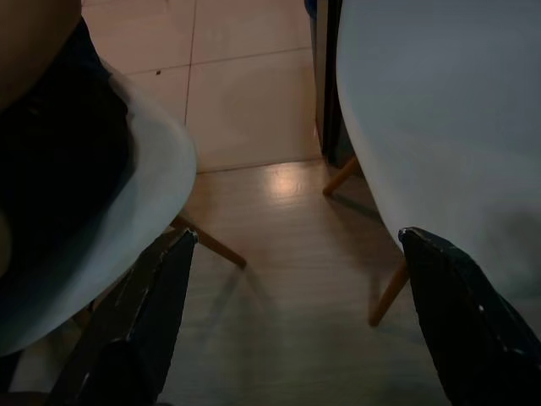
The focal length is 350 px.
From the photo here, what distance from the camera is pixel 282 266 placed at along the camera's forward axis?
86.5cm

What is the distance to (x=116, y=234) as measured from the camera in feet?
1.522

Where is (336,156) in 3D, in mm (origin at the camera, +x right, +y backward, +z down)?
(175, -965, -125)

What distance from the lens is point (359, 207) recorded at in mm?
916

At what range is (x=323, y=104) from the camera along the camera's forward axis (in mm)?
801

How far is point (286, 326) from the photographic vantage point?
0.807m

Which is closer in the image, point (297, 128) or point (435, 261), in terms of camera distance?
point (435, 261)

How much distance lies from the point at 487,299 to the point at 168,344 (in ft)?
0.239

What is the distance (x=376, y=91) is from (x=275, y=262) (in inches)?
19.54

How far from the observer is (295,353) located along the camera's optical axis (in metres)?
0.785

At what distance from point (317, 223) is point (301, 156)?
219 mm

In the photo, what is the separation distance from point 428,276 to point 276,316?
2.520 ft

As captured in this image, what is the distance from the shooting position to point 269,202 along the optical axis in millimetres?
957

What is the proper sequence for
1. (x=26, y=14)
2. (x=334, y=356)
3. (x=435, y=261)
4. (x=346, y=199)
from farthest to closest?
(x=346, y=199) > (x=334, y=356) > (x=26, y=14) > (x=435, y=261)

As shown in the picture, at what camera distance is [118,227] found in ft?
1.536

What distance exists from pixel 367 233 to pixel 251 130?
18.89 inches

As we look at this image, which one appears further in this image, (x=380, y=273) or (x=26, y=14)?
(x=380, y=273)

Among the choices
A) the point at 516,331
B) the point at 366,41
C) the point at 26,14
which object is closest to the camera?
the point at 516,331

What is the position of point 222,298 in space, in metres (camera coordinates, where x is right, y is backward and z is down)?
(-0.120, -0.844, 0.235)

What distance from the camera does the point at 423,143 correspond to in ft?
1.627

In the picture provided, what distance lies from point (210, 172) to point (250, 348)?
1.639 ft

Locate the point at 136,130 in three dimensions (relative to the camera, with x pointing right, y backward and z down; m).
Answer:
(-0.216, -0.554, -0.112)
